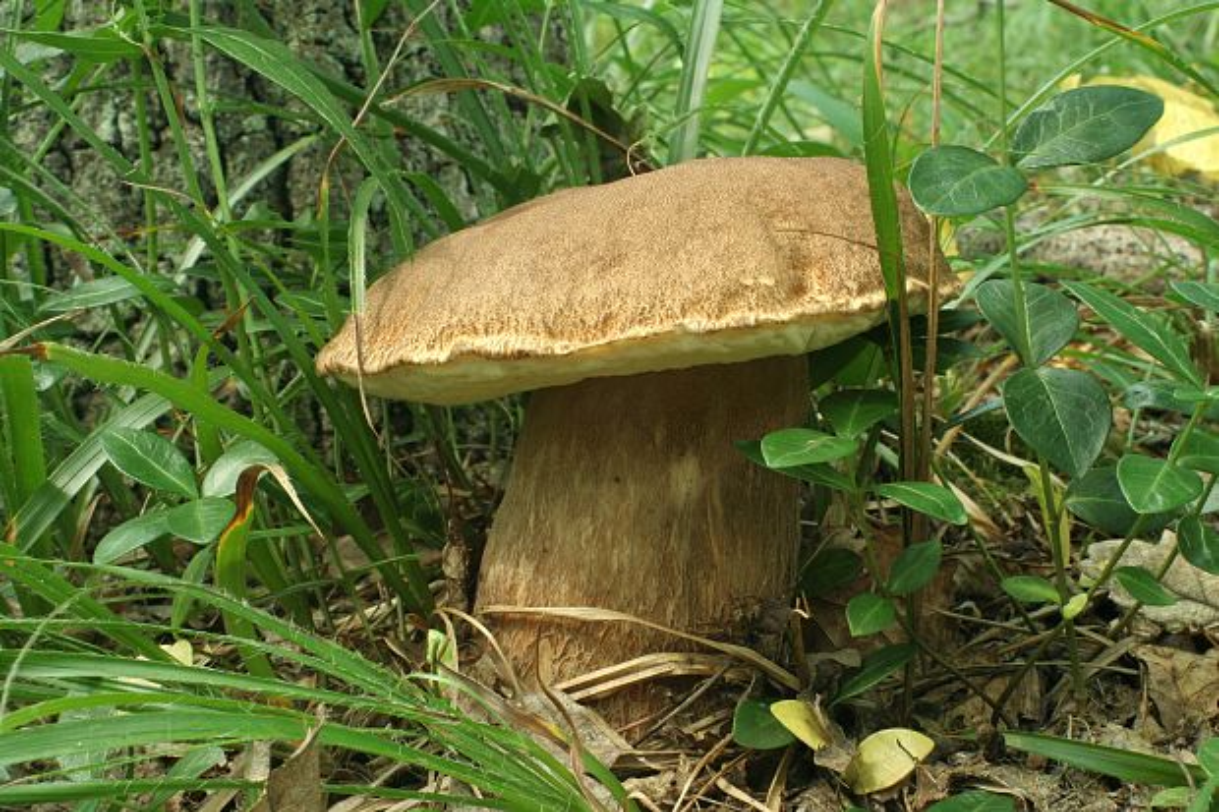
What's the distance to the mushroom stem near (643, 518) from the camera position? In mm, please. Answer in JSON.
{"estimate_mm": 414}

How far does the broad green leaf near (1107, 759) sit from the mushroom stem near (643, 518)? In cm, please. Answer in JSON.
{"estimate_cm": 11.6}

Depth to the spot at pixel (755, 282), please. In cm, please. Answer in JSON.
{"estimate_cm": 36.1}

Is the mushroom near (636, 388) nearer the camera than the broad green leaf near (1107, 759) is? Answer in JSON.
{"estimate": false}

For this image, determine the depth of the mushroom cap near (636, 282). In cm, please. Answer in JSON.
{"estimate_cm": 36.5}

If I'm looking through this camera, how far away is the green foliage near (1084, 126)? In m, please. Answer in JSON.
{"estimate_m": 0.362}

